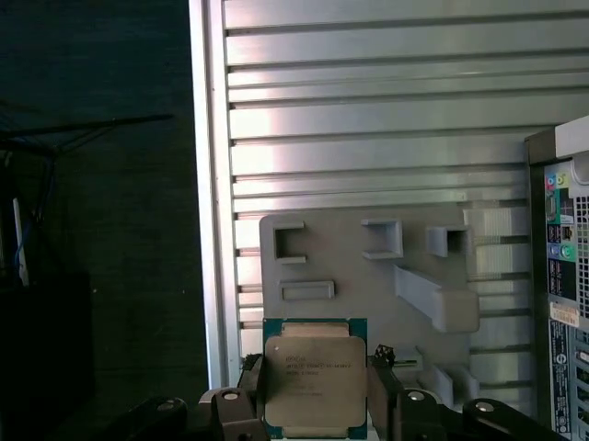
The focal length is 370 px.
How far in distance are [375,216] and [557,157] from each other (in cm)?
17.5

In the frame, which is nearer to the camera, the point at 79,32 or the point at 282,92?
the point at 282,92

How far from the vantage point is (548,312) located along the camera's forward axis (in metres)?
0.375

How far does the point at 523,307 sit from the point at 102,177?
127.2 centimetres

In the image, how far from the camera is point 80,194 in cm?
125.1

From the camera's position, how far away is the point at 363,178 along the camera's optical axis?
394 millimetres

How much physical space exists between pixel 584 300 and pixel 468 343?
0.374ft

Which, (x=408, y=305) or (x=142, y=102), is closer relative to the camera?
(x=408, y=305)

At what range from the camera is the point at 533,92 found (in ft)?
1.271

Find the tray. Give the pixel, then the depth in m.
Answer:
[367,286], 0.389 m

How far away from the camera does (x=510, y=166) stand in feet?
1.284

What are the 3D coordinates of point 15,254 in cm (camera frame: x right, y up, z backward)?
(-77.7, -8.2, -100.7)

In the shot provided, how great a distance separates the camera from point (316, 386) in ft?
0.502

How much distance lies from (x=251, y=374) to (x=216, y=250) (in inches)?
10.83

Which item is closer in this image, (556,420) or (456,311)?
(456,311)

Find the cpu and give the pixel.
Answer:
(315, 372)

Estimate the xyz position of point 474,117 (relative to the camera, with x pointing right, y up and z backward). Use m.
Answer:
(0.195, 0.117, -0.389)

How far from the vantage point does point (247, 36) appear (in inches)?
15.48

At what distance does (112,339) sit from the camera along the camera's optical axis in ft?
4.101
